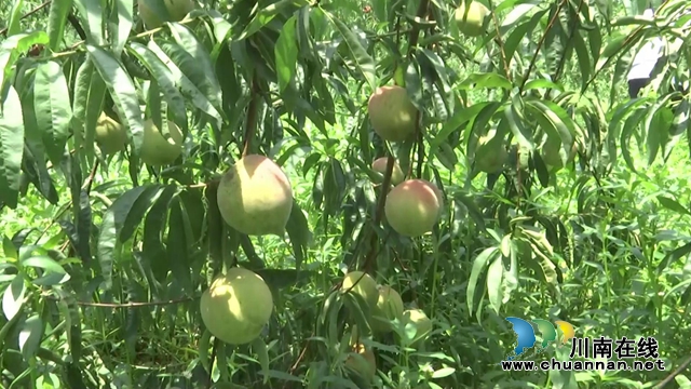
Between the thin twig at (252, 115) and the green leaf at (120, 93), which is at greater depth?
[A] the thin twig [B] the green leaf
[A] the thin twig
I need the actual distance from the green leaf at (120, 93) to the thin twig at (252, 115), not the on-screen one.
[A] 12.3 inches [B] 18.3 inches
[A] 12.3 inches
